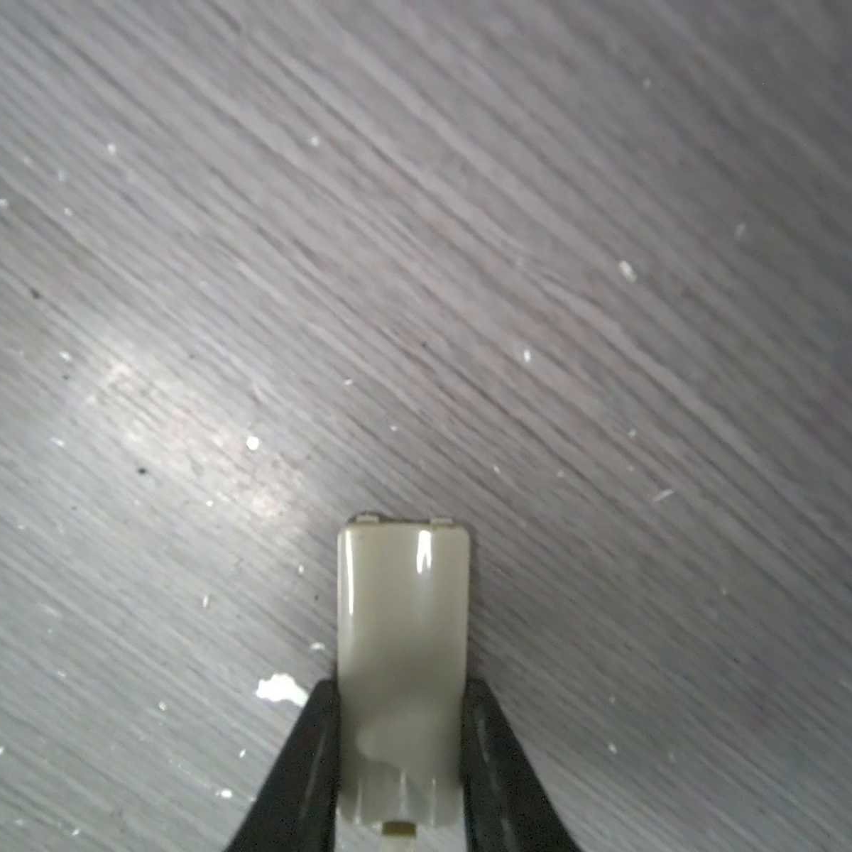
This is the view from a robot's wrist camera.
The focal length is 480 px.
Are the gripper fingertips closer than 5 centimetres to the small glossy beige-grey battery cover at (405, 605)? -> Yes
